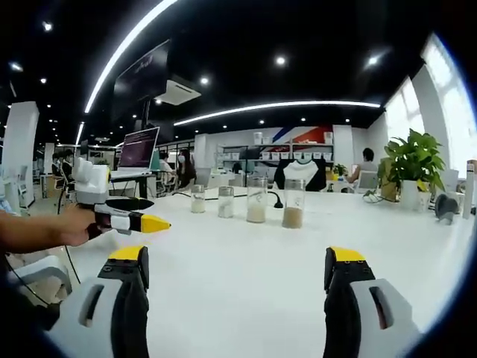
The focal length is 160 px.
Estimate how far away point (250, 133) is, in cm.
567.1
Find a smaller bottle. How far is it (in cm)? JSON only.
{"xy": [197, 192], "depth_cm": 47.2}
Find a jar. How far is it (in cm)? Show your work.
Location: (257, 186)
Edges: (248, 199), (266, 200)
Size in pixels = sqrt((266 - 248)**2 + (200 - 199)**2) = 18 px
True size ~ 4.9 cm
Depth = focal length * true size / size in pixels = 160 * 4.9 / 18 = 43.6 cm
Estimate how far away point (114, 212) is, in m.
0.177
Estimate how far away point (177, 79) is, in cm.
237.3
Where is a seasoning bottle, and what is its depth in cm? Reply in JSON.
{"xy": [226, 192], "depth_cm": 43.8}
